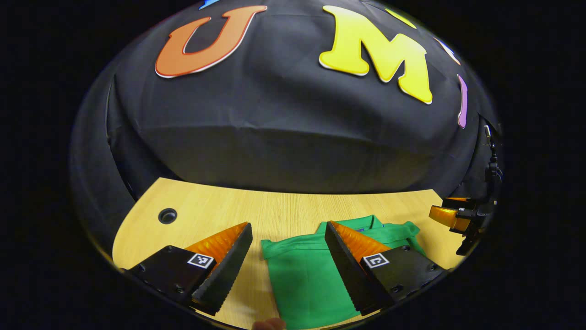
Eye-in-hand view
Operator: What's the spatial distance between the wooden table at pixel (206, 206) and the spot at pixel (316, 80), in inches?
Robot: 15.6 inches.
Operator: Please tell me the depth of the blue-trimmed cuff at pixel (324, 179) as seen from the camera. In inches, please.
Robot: Not visible.
Operator: camera to the spot at pixel (257, 187) distance pls
In inches, please.
Robot: 14.3 inches.
